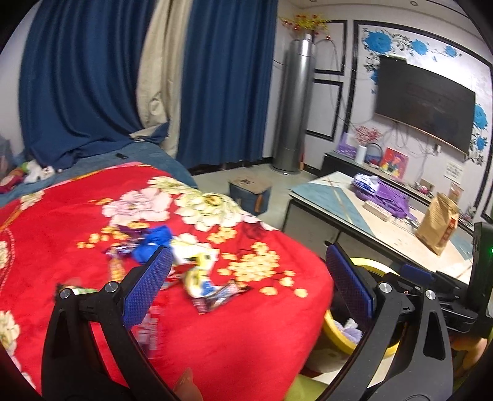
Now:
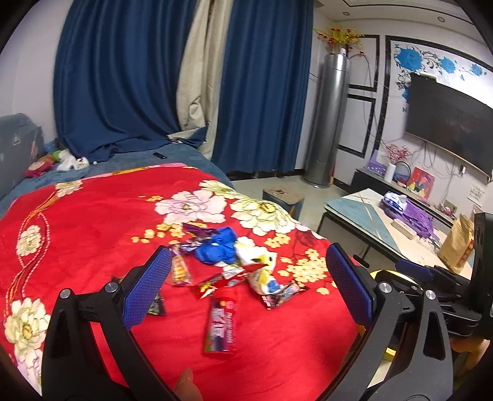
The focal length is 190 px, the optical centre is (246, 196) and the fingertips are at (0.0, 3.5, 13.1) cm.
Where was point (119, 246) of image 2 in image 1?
[67, 253]
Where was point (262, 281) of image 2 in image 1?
[194, 282]
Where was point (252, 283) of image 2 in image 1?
[185, 285]
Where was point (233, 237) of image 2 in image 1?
[169, 236]
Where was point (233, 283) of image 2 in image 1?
[166, 285]
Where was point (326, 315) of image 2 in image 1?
[272, 319]
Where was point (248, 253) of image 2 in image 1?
[184, 252]
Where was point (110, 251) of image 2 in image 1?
[60, 259]
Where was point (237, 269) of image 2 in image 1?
[171, 270]
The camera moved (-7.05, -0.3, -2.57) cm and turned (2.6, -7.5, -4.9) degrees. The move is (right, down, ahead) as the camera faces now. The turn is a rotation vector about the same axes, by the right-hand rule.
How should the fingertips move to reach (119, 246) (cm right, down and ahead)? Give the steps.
Match in image 1: (67, 253)
Lens distortion: too large to triangulate
Estimated depth ≈ 26.6 cm
Right of the camera ≈ -21.9 cm
Down from the camera ≈ 8.6 cm
From the fingertips = (right, down, depth) - fingertips = (-21.9, 8.6, 26.6) - (0.0, 3.5, 13.1) = (-21.9, 5.1, 13.5) cm
Between the fingers? no
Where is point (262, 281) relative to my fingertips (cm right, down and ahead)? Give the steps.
Match in image 1: (194, 282)
Lens distortion: too large to triangulate
Estimated depth ≈ 23.8 cm
Right of the camera ≈ 2.2 cm
Down from the camera ≈ 11.4 cm
From the fingertips = (right, down, depth) - fingertips = (2.2, 11.4, 23.8) - (0.0, 3.5, 13.1) = (2.2, 7.9, 10.7) cm
Between the fingers? no
